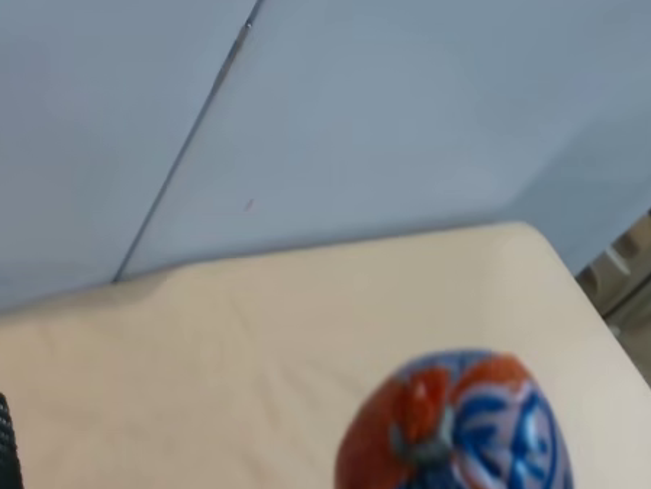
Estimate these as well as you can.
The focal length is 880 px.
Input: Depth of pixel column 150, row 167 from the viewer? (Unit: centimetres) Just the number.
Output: 51.8
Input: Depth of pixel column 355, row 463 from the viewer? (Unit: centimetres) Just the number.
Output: 9.6
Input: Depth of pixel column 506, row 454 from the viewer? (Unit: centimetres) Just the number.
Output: 8.8
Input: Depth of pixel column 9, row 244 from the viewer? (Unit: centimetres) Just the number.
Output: 51.0
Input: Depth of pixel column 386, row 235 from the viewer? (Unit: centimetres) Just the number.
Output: 76.0
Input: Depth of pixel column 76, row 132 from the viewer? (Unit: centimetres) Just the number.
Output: 46.4
